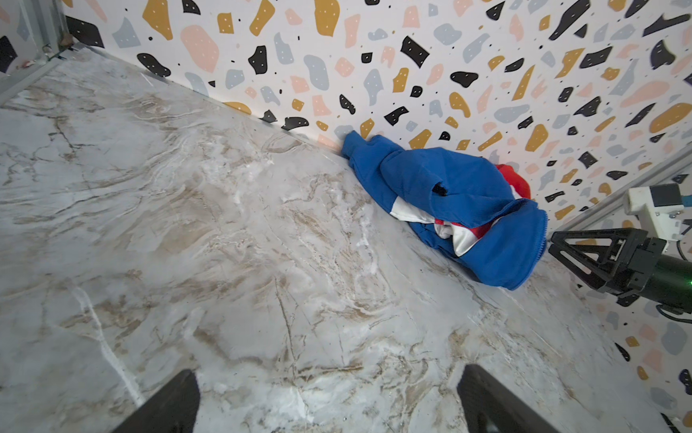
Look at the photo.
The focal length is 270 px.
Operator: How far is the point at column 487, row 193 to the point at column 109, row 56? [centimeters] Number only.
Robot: 69.2
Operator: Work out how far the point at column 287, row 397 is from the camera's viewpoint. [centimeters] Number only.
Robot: 24.3
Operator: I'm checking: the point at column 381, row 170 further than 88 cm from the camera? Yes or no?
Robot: no
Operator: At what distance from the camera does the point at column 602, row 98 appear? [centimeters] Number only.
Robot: 56.6
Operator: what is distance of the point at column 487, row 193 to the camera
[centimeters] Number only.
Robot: 53.1
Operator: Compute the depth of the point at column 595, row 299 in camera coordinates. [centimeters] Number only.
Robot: 72.9
